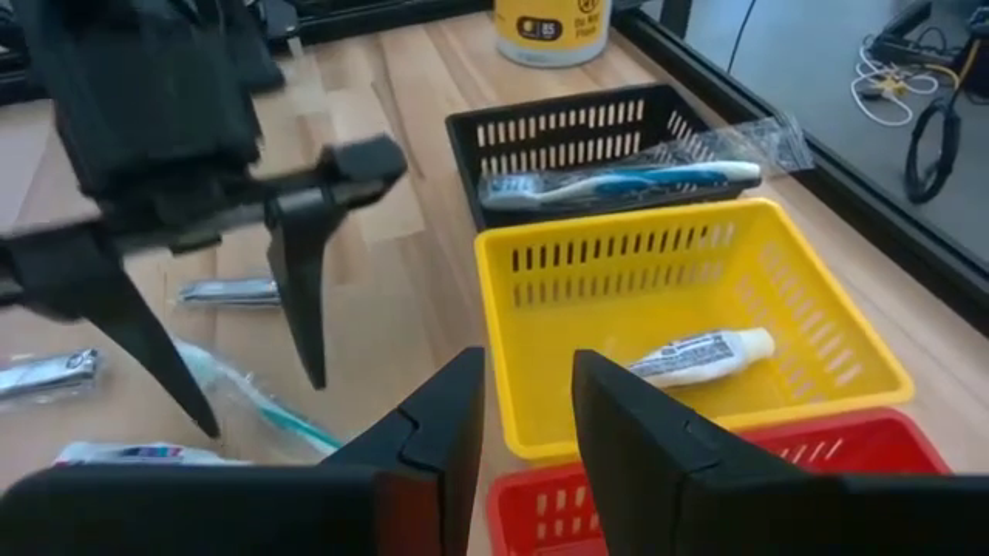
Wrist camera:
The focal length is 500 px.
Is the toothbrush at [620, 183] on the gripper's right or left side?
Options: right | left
right
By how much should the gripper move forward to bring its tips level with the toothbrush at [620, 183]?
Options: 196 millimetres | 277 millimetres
196 millimetres
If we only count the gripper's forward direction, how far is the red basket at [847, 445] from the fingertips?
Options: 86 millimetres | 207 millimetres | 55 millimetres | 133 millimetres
55 millimetres
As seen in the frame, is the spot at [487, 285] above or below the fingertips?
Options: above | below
above
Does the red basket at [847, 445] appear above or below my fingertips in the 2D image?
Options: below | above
below
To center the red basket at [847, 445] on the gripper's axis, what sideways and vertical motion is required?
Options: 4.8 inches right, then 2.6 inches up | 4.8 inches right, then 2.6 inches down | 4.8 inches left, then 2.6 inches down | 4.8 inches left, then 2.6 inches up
4.8 inches right, then 2.6 inches down
